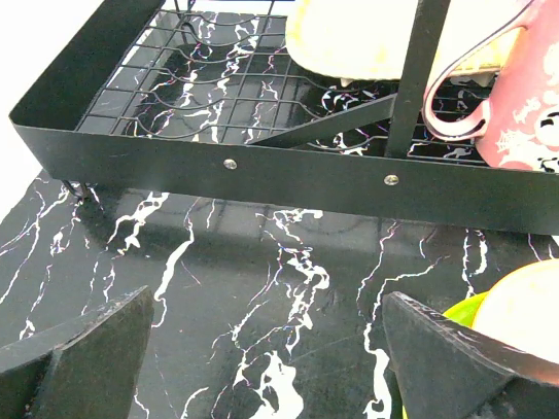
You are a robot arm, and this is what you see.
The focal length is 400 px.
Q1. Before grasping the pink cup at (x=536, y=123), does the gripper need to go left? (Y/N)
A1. N

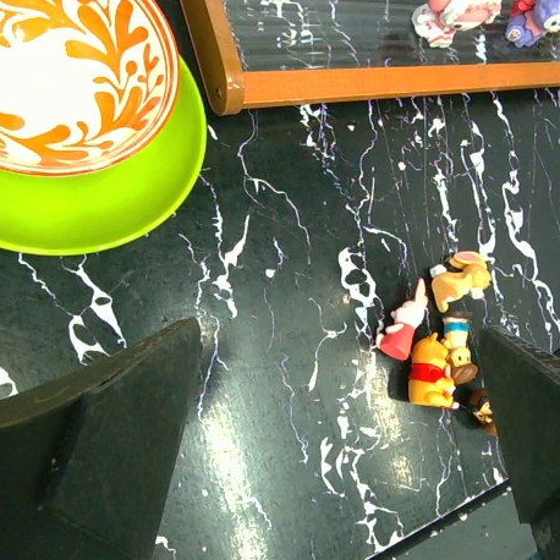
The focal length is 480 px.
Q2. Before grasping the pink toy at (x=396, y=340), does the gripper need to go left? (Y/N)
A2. N

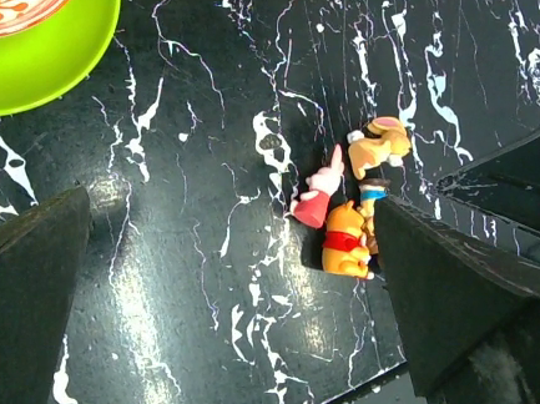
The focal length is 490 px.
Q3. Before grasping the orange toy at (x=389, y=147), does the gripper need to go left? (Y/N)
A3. N

